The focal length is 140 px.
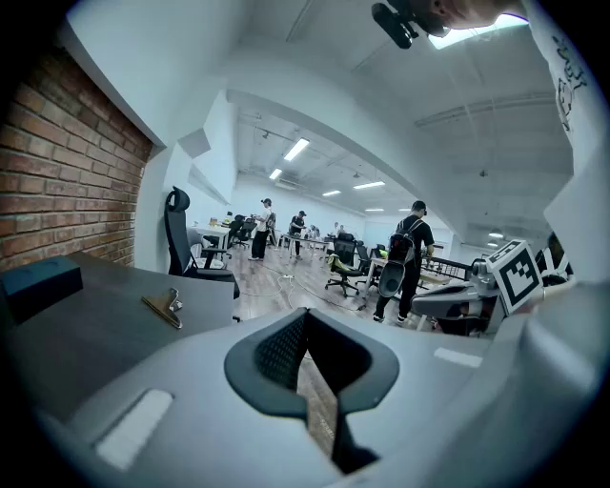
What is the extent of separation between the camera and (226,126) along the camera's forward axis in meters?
1.875

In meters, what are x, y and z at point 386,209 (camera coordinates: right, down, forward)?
(2.933, -1.180, 4.891)

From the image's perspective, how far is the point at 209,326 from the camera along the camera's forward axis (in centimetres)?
28.2

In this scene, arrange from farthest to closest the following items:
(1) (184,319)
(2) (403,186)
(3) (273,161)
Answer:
(3) (273,161), (2) (403,186), (1) (184,319)

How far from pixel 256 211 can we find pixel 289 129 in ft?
10.308

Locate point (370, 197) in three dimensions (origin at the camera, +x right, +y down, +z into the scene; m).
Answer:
(2.401, -1.654, 5.127)

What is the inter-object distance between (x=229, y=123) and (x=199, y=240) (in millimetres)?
2142

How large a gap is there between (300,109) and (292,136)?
2.159 m

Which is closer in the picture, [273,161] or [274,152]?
[274,152]

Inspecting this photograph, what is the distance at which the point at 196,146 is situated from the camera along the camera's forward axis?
0.885m

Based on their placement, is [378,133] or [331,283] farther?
[331,283]

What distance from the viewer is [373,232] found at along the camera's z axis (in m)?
5.229

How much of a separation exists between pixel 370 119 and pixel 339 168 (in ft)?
8.435

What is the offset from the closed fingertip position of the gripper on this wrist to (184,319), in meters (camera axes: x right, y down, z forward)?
(-0.315, 0.144, 0.156)

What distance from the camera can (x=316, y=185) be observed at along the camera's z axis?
5.144m

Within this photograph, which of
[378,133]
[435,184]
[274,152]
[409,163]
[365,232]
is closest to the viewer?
[378,133]

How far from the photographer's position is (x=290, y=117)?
118.0 centimetres

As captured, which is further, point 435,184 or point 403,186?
point 435,184

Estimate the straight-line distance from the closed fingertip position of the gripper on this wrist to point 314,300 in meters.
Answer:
2.147

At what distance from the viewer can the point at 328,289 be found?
261.1cm

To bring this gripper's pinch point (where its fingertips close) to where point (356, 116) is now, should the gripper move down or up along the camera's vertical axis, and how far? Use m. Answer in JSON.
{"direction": "up", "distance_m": 1.567}

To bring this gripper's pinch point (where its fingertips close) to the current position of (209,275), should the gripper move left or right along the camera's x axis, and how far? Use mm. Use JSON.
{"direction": "left", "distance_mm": 643}

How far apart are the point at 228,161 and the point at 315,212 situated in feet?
11.089

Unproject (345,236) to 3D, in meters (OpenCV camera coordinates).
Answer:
(0.780, -0.083, 2.893)

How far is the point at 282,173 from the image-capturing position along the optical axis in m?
4.965

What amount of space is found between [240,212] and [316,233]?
288.6 cm

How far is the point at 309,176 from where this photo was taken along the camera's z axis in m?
4.982
